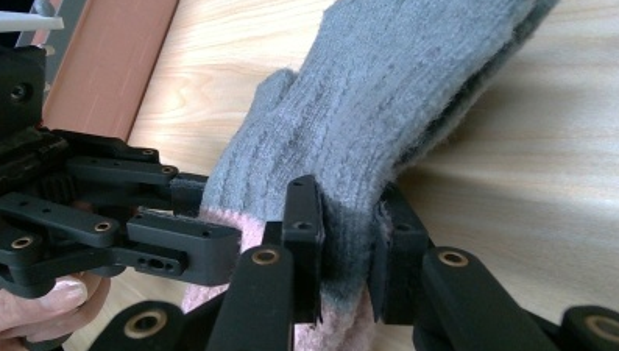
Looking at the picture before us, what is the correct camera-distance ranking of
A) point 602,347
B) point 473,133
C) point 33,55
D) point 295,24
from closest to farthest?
point 602,347 < point 473,133 < point 33,55 < point 295,24

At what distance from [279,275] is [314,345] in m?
0.033

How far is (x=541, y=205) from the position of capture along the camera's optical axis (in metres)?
0.110

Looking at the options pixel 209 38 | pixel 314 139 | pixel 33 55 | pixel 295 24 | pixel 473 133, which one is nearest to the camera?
pixel 314 139

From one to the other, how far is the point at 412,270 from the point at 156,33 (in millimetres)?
368

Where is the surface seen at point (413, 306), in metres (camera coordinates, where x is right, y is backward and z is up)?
(0.023, -0.075, -0.029)

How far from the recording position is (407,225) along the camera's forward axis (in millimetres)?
75

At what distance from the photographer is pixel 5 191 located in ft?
0.438

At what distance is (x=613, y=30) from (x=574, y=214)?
6.2cm

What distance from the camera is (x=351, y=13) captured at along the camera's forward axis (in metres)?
0.120

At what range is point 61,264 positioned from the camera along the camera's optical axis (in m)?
0.112

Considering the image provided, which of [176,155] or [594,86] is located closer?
[594,86]

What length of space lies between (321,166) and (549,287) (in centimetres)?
7.8

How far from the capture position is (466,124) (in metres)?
0.133

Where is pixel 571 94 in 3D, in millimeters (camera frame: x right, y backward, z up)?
(87, -113, 27)

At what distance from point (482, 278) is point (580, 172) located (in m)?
0.072

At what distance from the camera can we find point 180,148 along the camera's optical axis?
0.887ft

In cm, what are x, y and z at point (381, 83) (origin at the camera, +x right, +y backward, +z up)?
(2.0, -9.3, 2.5)

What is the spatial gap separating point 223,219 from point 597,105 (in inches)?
5.10

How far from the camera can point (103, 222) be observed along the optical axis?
121mm

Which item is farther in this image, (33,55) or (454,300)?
(33,55)

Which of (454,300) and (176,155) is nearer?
(454,300)

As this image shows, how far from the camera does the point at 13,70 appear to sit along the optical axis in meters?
0.141
